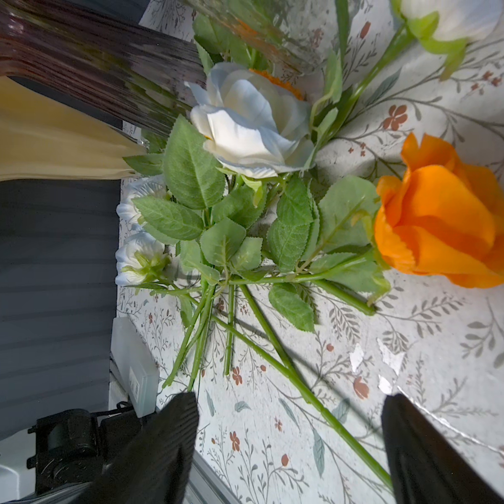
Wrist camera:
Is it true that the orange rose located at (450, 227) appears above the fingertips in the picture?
yes
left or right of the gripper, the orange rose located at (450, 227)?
right
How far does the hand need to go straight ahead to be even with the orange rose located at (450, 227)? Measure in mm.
39 mm
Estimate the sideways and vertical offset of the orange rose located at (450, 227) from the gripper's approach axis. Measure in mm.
right 60 mm and up 45 mm
